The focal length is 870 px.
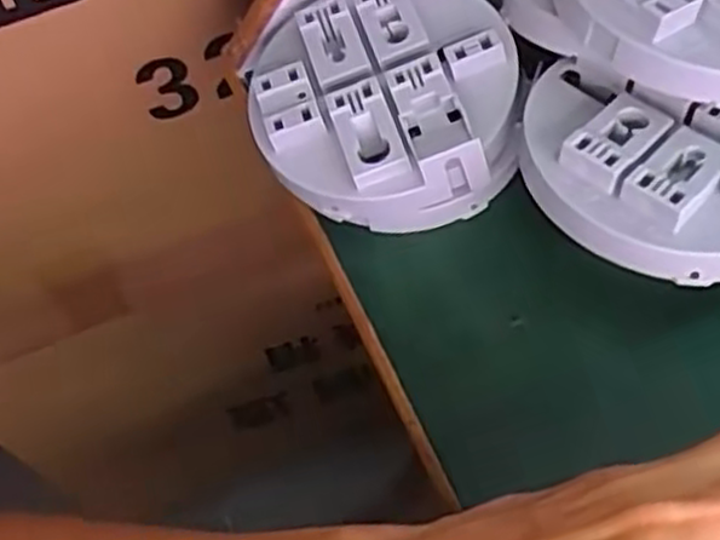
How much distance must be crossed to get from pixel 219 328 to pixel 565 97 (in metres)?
0.48

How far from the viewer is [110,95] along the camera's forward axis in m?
0.46

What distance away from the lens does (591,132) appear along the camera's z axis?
277 mm

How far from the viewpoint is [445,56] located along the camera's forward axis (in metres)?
0.32

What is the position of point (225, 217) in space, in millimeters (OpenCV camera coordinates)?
(-82, -35, 550)

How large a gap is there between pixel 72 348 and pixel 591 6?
0.53 meters

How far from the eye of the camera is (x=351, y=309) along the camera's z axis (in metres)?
0.31

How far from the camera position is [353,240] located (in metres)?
0.33

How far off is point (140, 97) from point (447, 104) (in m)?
0.22

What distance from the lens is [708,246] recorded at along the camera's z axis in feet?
0.85

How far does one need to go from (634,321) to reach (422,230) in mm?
84

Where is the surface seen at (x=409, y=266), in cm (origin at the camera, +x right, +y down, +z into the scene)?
(2.0, -0.2, 32.8)

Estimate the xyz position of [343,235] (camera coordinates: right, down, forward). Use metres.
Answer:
(-0.006, -0.014, 0.334)

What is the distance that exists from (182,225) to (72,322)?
0.366ft

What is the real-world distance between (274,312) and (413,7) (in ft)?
1.47

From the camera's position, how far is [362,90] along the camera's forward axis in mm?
315

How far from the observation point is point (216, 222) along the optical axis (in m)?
0.55

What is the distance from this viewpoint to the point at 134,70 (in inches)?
17.64
